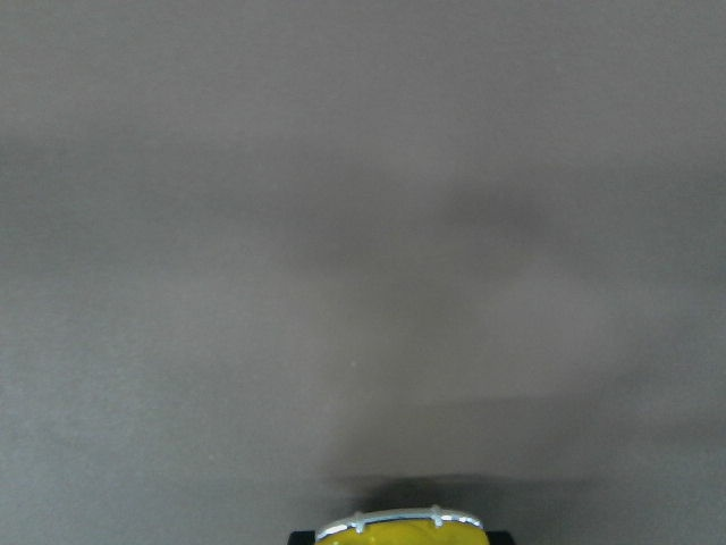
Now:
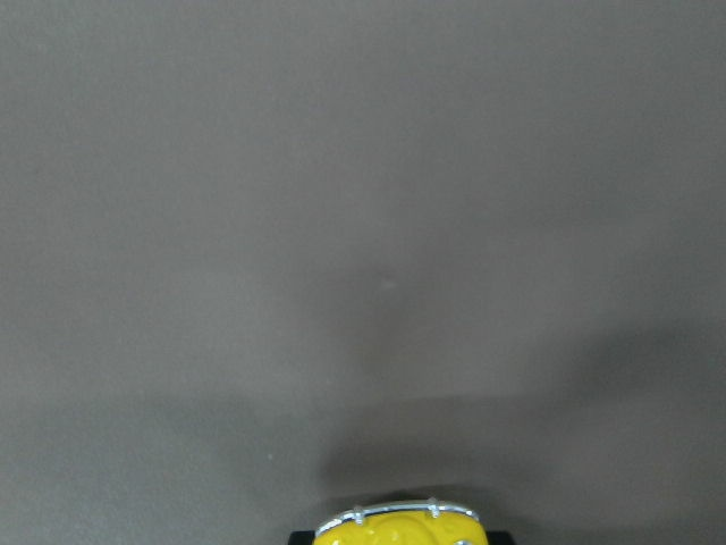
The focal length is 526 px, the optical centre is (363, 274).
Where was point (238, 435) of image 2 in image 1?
out of view
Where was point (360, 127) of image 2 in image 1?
[73, 519]
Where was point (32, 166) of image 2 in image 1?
out of view
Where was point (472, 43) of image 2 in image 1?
[171, 479]
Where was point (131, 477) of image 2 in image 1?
out of view
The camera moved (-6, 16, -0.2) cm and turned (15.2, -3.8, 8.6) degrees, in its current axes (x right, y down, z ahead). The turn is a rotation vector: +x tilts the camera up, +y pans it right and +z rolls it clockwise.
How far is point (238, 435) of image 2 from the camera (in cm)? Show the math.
In image 1: out of view, so can't triangulate
Depth by eye ≈ 15.6 cm
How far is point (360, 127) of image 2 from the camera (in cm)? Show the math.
In image 1: (73, 519)
Lens distortion: small
With the camera's turn undone = (73, 519) rotated by (-15.2, 3.8, -8.6) degrees = (123, 753)
Parallax in y = 753 - 127 = 626 px
Pixels from centre = 753 - 274 = 479 px
Depth = (focal length · move down - pixels from centre · move ahead) / parallax = (526 · 16 - 479 · (-0.2)) / 626 = (8416 - (-95.8)) / 626 = 8511.8 / 626 = 13.6 cm
